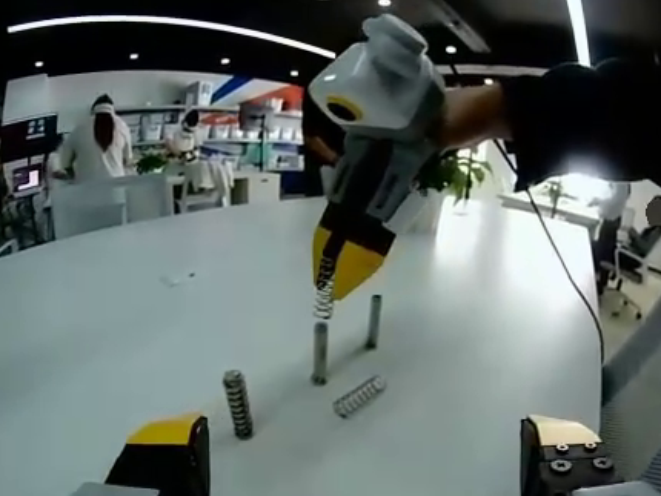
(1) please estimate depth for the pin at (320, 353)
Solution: The pin at (320, 353) sits about 26.6 cm away.
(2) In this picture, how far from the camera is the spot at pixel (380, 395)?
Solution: 25.7 cm, roughly.
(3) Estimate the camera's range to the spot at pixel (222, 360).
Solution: About 29.5 cm.
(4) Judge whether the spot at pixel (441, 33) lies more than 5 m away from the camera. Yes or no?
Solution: No
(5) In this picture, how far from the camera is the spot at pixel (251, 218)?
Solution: 99.0 cm.
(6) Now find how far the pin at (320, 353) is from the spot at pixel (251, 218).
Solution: My estimate is 78.5 cm.
